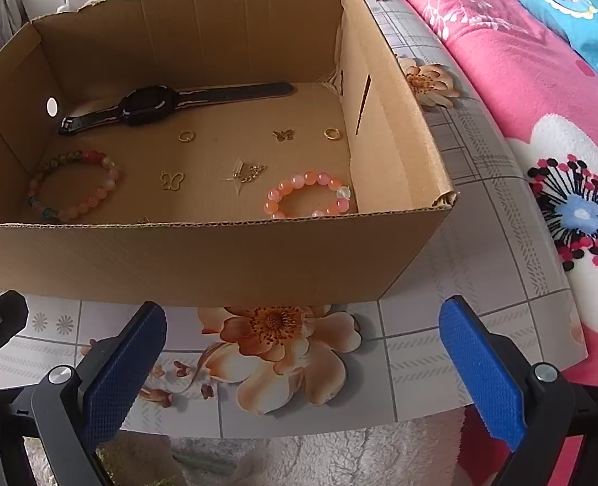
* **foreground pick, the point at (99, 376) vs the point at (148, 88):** the point at (99, 376)
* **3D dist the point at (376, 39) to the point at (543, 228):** 183 millimetres
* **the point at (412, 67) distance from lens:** 300 millimetres
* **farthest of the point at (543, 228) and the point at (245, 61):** the point at (245, 61)
